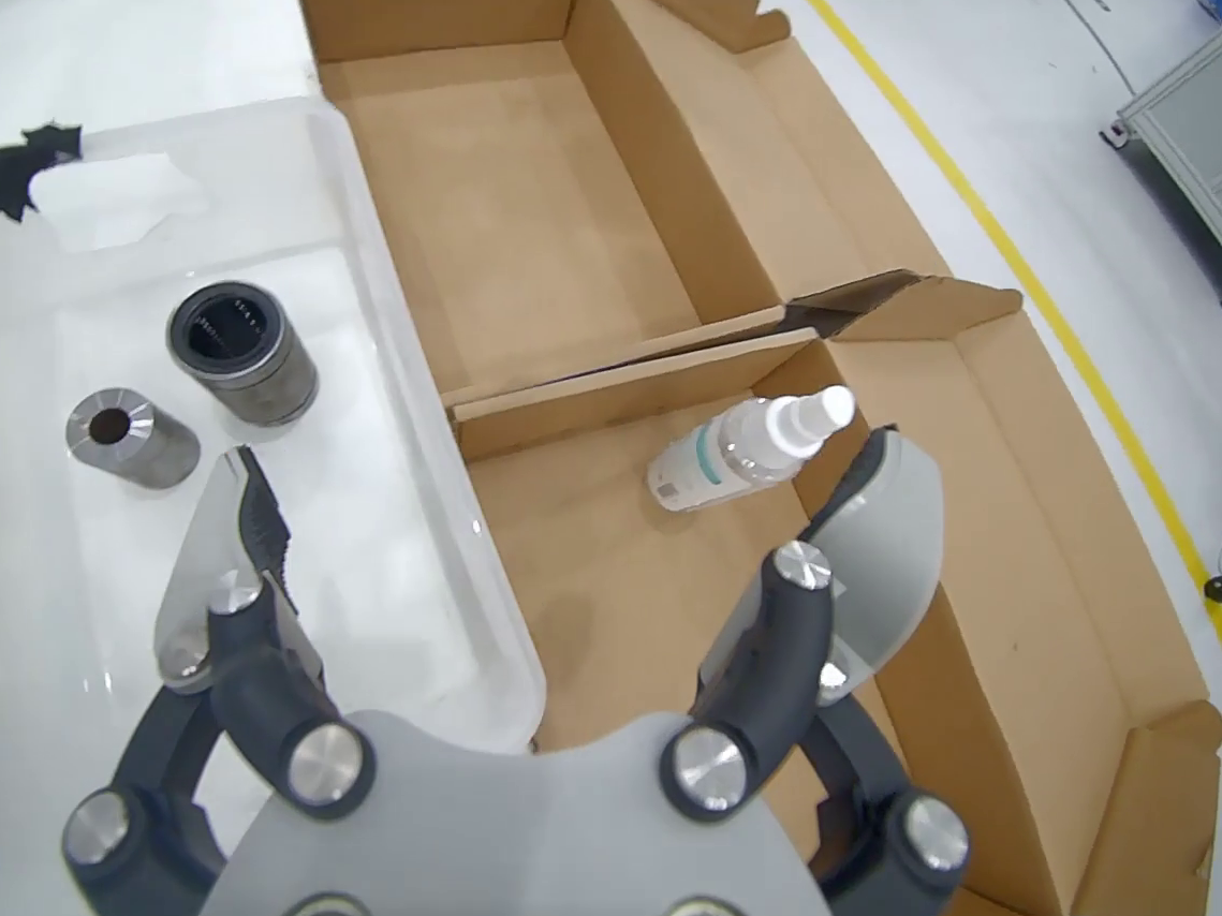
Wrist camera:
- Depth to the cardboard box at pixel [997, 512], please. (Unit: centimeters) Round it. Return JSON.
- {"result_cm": 31}
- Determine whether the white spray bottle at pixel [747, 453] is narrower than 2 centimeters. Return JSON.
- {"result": false}
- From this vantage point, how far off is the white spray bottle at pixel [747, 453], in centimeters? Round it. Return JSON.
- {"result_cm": 22}
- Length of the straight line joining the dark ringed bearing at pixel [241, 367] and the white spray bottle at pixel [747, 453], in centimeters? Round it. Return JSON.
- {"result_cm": 22}
